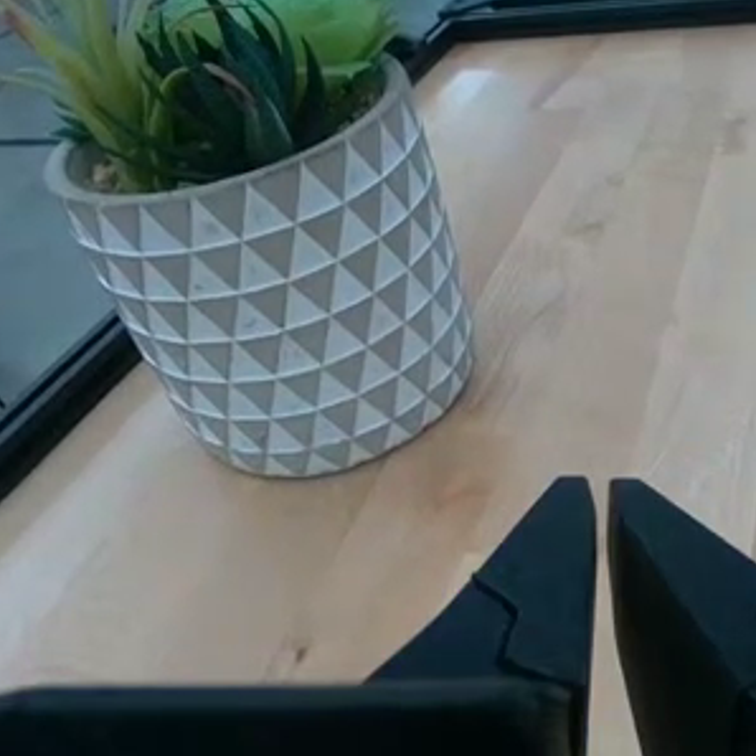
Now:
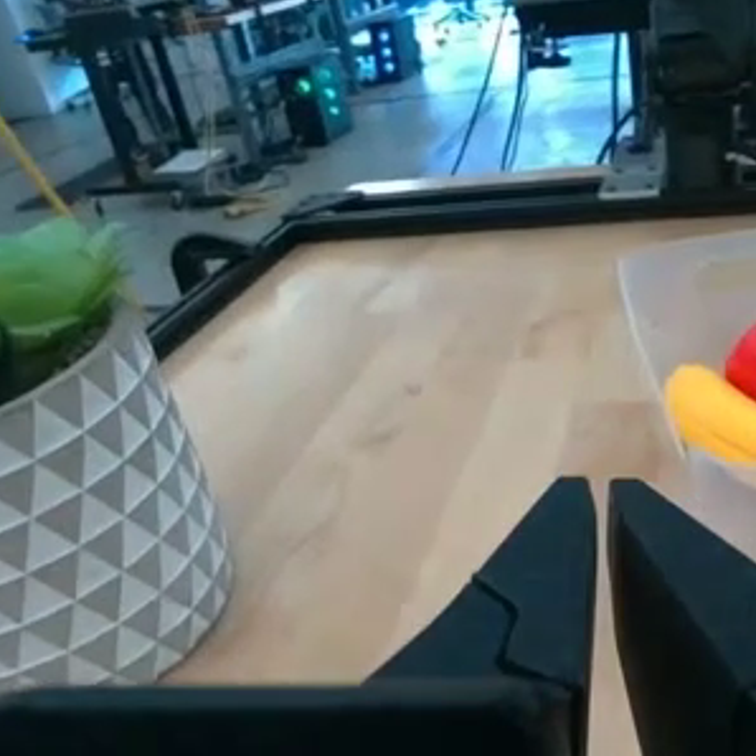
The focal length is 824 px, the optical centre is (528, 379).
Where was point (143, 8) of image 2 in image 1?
out of view
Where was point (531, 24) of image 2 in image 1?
out of view
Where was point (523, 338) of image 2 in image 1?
[722, 134]
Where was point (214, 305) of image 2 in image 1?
hidden
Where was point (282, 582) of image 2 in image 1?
[524, 352]
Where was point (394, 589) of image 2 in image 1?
[640, 361]
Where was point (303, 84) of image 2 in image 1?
out of view
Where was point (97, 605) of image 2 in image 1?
[384, 353]
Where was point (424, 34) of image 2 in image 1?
out of view
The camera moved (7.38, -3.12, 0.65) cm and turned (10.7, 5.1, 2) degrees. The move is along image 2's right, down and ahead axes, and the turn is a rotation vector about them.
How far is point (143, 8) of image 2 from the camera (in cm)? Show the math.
In image 1: out of view, so can't triangulate
Estimated depth ≈ 368.8 cm
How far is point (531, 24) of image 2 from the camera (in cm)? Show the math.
In image 1: out of view, so can't triangulate
Estimated depth ≈ 113.0 cm
